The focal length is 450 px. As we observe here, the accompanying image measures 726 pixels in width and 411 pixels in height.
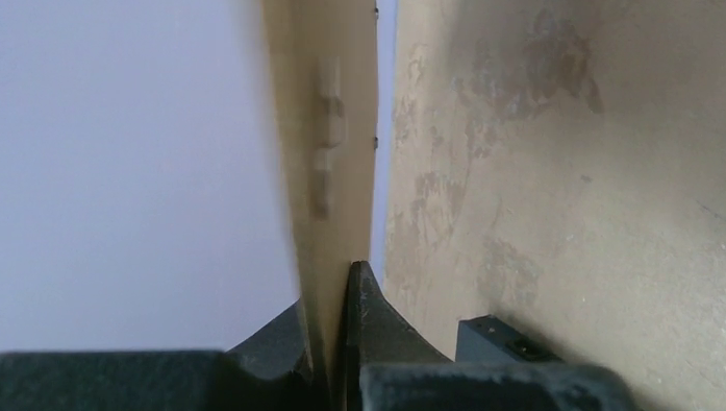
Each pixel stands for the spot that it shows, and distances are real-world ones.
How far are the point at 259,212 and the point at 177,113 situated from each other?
0.168 meters

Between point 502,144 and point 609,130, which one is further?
point 502,144

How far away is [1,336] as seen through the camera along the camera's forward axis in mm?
541

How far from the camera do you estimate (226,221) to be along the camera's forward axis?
61.5 cm

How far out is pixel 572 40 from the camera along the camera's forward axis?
0.366 metres

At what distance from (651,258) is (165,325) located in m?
0.574

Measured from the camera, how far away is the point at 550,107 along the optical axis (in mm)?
390

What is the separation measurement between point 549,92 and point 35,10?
1.760 feet

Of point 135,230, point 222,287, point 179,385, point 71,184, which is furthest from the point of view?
point 222,287

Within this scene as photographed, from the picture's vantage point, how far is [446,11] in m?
0.517

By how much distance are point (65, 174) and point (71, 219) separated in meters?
0.055

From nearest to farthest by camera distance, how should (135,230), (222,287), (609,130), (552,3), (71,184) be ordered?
(609,130)
(552,3)
(71,184)
(135,230)
(222,287)

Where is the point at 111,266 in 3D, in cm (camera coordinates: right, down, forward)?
(-31.7, 7.7, 57.0)

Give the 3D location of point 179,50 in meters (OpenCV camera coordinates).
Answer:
(-0.224, -0.189, 0.544)

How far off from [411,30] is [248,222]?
34.2cm

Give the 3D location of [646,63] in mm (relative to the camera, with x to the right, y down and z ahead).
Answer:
(203, -102, 311)

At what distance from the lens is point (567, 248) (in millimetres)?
384

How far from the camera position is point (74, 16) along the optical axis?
493 mm

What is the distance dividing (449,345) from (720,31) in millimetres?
415

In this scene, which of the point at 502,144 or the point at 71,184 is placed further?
the point at 71,184

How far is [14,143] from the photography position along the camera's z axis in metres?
0.500

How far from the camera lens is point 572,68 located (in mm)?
367

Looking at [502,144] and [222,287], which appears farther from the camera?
[222,287]
